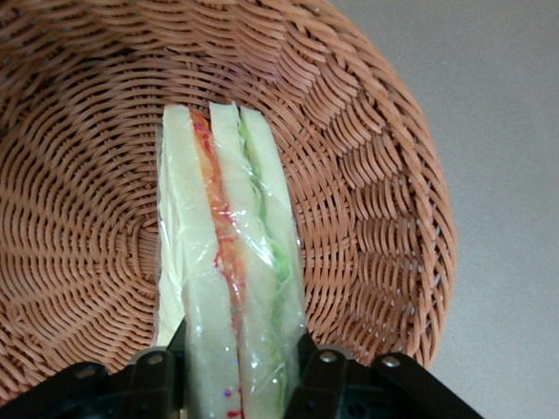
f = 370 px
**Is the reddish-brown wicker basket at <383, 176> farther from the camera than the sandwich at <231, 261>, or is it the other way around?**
The farther one is the reddish-brown wicker basket.

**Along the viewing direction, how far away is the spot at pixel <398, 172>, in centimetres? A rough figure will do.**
Estimated at 17 centimetres.

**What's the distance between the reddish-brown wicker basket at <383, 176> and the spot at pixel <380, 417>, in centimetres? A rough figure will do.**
About 11 centimetres, straight-line.

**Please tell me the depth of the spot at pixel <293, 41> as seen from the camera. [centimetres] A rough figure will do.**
That's 16 centimetres.

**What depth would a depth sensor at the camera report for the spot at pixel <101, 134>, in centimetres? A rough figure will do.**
The spot at pixel <101, 134> sits about 21 centimetres away.

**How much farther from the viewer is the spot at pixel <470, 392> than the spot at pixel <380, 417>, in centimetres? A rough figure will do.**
Looks like 13 centimetres.

